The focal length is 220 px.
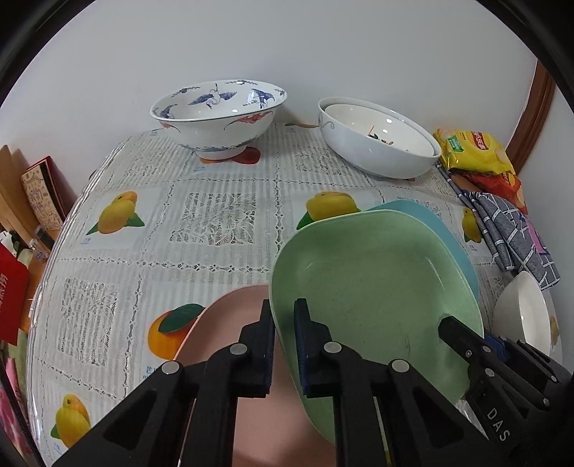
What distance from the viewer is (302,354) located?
3.06 inches

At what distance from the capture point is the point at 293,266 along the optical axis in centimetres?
13.8

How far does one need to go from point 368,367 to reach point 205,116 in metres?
0.37

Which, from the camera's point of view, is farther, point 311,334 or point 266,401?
point 266,401

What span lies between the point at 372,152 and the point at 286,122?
0.656 feet

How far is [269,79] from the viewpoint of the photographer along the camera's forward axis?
0.942 feet

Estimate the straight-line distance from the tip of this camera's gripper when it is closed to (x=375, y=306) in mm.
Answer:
64

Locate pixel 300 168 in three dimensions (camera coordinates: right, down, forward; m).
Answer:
(0.022, -0.104, 0.267)

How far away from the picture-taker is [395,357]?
121 millimetres

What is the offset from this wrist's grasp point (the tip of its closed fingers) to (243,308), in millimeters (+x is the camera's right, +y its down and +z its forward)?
(-27, 5, 13)

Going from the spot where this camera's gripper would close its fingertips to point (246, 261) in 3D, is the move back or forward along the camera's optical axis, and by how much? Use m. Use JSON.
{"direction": "forward", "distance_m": 0.053}

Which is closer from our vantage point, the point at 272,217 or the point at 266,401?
the point at 266,401

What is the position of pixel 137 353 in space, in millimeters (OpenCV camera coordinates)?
(-113, 80, 129)

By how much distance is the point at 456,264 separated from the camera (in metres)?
0.13

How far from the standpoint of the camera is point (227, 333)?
137 millimetres

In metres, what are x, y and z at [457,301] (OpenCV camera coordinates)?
(0.132, 0.039, 0.126)

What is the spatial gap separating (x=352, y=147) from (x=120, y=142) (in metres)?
0.44

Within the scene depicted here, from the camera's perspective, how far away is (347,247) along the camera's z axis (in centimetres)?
15.5

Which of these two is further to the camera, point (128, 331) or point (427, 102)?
point (427, 102)

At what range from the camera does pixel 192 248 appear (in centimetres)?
18.6

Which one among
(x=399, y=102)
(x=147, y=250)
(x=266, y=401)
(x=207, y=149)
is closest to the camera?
(x=266, y=401)

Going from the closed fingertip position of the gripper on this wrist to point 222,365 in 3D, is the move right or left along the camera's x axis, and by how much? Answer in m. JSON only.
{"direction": "left", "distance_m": 0.021}

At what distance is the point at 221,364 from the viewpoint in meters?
0.07

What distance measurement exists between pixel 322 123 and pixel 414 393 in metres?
0.29

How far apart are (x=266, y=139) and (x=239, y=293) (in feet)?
0.86

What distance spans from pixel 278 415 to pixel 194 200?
0.21m

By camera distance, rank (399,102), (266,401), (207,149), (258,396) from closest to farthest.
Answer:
(258,396)
(266,401)
(207,149)
(399,102)
